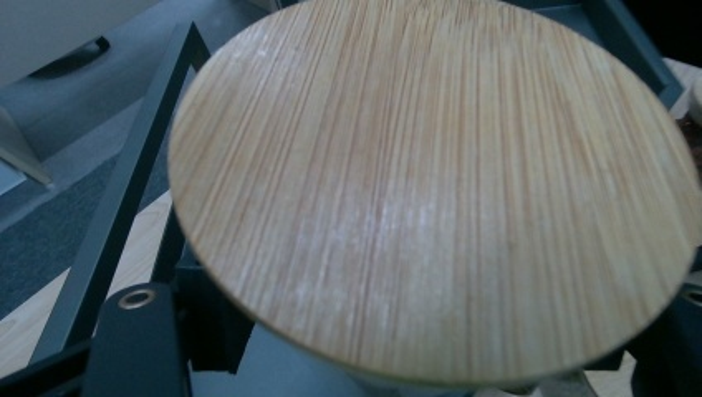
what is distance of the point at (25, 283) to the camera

109.7 cm

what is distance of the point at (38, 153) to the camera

142.2 cm

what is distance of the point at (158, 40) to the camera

181.3 cm

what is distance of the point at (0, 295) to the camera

108.4 cm

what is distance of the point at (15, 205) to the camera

127.4 cm

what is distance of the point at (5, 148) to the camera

119.1 cm

